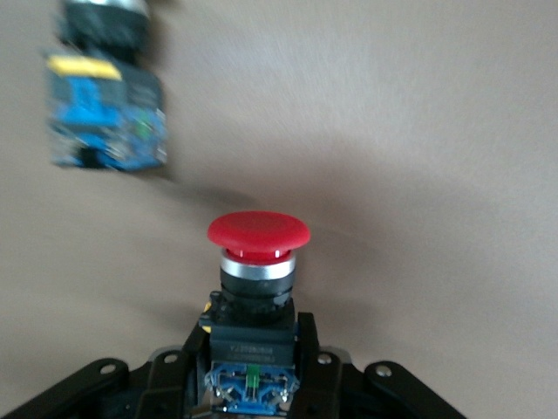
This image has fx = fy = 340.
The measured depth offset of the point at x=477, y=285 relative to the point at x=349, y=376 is 1.8 inches.
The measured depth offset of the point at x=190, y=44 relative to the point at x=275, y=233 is 1.0 inches.
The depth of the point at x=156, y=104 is 5.7 inches.
